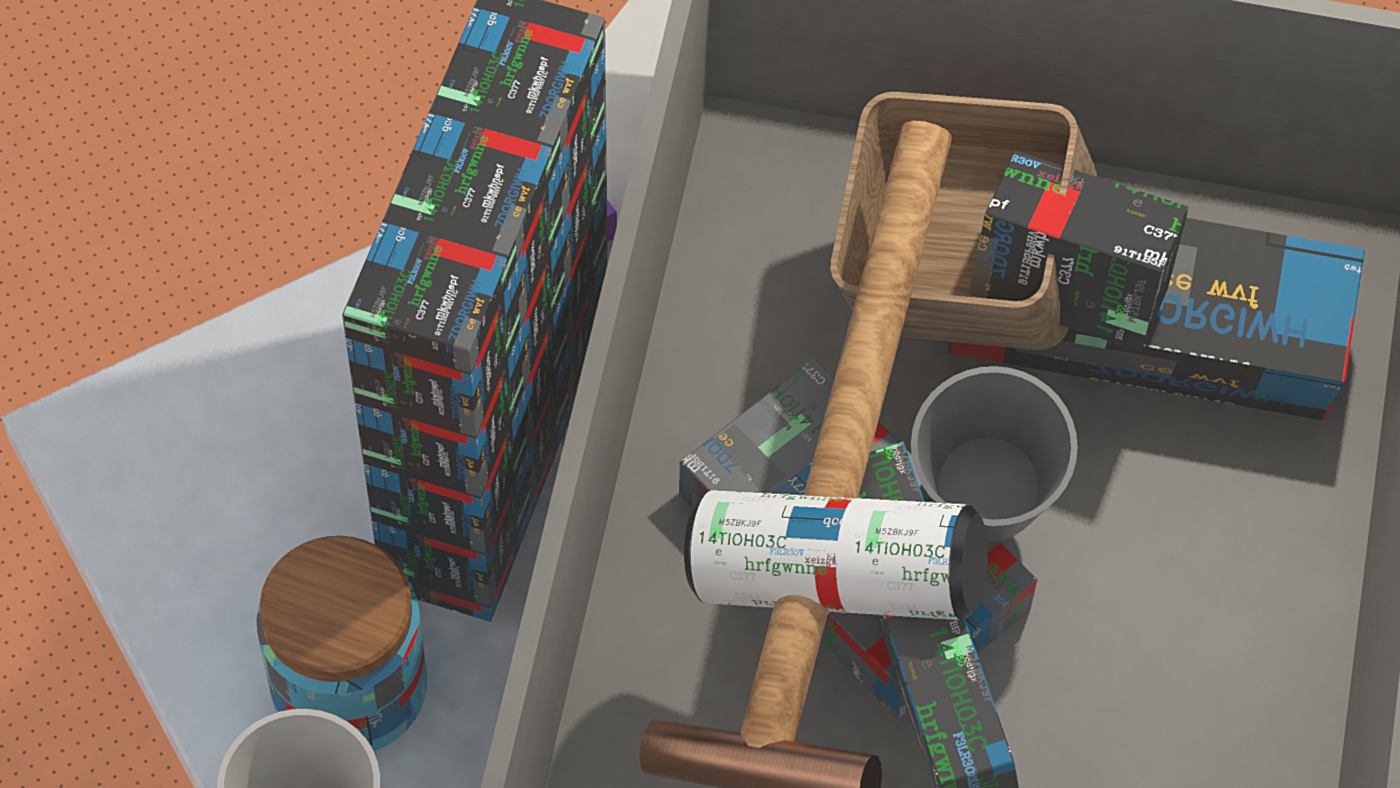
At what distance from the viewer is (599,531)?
1.790 m

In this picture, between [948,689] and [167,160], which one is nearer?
[948,689]

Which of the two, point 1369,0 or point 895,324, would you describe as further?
point 1369,0

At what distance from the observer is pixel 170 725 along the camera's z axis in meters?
1.766

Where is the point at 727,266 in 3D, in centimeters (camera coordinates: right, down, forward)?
(1.5, -6.7, 189.2)

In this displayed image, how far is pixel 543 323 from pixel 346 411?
189 millimetres

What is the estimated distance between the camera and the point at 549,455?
1.821 m

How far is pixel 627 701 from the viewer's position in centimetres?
177.2

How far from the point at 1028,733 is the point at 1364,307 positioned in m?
0.308

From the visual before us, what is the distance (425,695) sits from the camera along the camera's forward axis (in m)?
1.768

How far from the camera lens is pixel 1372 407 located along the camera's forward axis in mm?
1858

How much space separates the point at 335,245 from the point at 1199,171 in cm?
87.0

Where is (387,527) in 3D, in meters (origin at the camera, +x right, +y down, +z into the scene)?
(-0.151, 0.065, 1.735)

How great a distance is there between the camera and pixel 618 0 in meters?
2.710

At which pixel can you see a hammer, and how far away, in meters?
(829,477), 1.673 meters

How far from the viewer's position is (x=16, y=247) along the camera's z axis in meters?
2.598

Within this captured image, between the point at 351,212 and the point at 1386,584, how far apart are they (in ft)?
3.609

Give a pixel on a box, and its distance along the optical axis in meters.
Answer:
[483,299], 1.561 meters
